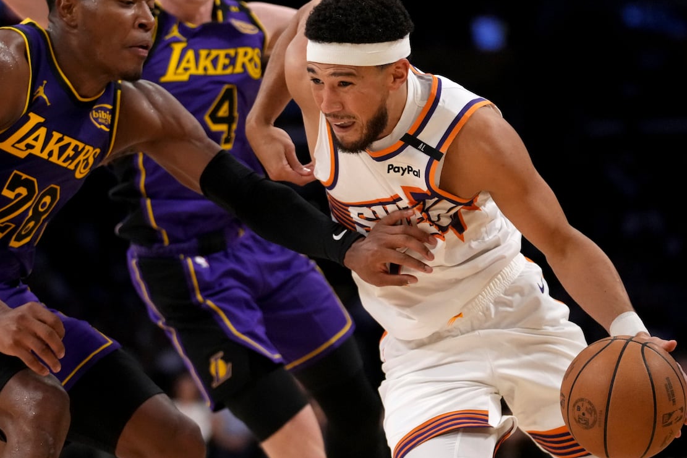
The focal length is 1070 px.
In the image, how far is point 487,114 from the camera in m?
3.62

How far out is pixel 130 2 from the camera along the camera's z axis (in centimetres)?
357

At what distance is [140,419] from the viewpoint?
344 centimetres

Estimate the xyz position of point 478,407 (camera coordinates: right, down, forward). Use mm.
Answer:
(460, 606, 3689)

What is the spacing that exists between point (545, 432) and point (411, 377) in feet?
1.71

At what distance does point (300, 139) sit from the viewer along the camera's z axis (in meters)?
14.6

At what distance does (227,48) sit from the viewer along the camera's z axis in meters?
4.91

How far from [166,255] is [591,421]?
2.23 metres

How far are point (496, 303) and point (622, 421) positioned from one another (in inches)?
26.0

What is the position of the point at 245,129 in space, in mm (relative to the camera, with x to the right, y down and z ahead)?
(-405, -413, 4439)

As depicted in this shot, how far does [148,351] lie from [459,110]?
333 inches

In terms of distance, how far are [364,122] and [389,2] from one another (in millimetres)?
427

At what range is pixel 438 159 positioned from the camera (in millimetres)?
3605

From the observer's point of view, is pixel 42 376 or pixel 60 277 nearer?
pixel 42 376

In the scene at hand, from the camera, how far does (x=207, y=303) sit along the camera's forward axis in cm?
483

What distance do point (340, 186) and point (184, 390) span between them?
267 inches

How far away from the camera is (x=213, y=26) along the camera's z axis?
4.95 metres

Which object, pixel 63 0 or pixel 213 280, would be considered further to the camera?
pixel 213 280

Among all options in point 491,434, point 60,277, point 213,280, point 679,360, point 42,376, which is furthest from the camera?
point 60,277

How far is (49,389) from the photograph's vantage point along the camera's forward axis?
3.09 meters

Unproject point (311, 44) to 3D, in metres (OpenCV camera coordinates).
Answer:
(-0.11, -0.62, 3.58)

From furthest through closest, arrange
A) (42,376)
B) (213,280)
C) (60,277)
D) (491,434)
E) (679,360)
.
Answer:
(60,277)
(679,360)
(213,280)
(491,434)
(42,376)
